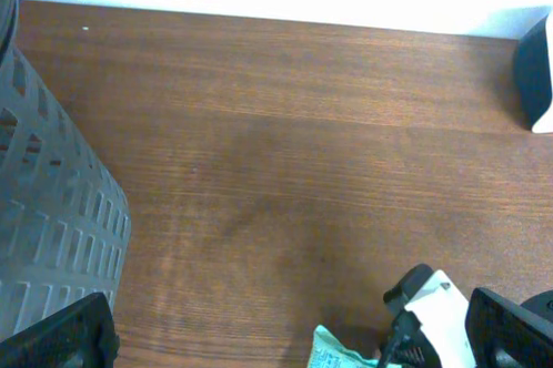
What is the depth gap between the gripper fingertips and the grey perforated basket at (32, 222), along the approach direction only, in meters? 0.095 m
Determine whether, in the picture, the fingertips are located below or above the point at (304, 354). above
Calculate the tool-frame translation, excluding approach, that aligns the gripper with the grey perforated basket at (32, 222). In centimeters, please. left by 14.1 cm and down by 3.2 cm
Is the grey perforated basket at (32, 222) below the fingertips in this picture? no
